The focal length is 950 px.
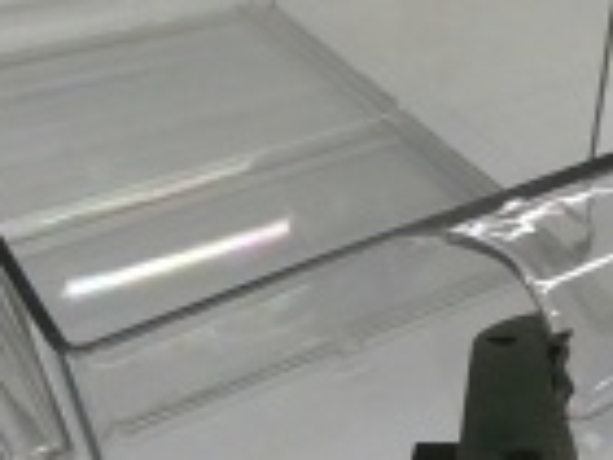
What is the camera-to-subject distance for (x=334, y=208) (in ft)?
0.950

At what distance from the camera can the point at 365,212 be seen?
0.938 feet

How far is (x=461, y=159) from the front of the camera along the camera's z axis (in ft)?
0.989

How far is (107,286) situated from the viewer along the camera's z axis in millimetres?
264

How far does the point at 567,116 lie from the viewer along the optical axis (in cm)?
25.7

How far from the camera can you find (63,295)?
0.860 ft
